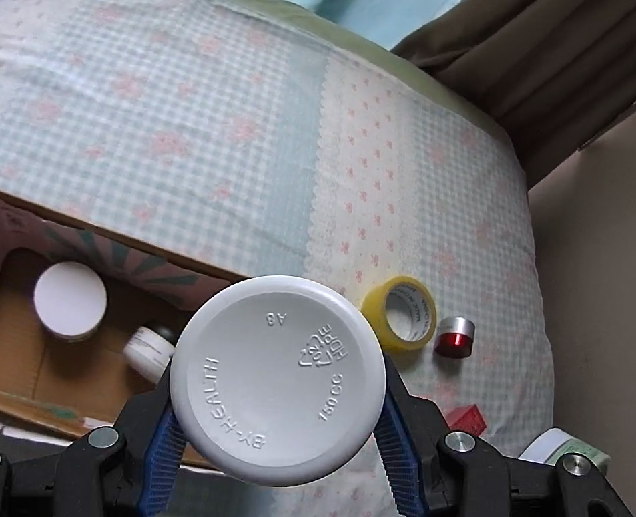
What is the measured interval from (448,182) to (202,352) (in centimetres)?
67.9

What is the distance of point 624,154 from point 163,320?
101.6cm

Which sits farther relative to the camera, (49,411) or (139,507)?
(49,411)

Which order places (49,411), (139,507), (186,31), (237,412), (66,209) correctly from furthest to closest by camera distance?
(186,31)
(66,209)
(49,411)
(237,412)
(139,507)

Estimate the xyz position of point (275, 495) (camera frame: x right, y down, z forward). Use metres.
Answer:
(-0.042, 0.258, 0.393)

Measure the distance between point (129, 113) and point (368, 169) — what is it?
35.6 centimetres

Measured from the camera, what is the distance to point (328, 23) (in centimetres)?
71.8

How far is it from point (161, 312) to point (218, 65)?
1.248 feet

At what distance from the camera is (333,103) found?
636mm

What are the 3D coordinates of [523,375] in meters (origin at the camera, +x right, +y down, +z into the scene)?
(0.358, 0.199, 0.627)

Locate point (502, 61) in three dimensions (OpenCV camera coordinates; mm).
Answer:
(411, -426, 758)

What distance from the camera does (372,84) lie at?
698 mm

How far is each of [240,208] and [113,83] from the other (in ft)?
0.821

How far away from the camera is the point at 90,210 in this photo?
0.406 m

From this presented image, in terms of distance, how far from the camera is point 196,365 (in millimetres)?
89

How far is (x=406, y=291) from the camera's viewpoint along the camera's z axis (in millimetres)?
550

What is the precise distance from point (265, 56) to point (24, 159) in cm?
40.6

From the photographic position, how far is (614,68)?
69.6 cm

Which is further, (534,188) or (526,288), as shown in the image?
(534,188)

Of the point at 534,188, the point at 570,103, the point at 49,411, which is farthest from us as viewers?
the point at 534,188

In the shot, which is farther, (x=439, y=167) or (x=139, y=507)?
(x=439, y=167)

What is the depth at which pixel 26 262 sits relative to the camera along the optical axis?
34.7cm

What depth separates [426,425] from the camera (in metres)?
0.084
